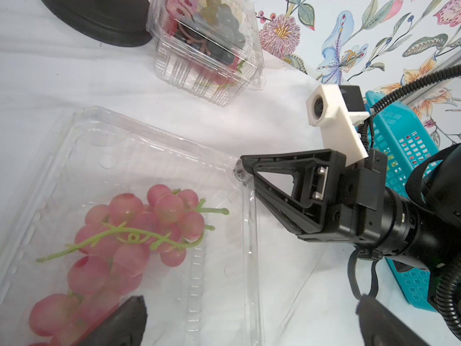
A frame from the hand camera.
fingertips to the container at 107,155:
17 centimetres
claw tip to the black stand at 109,16 distance:
29 centimetres
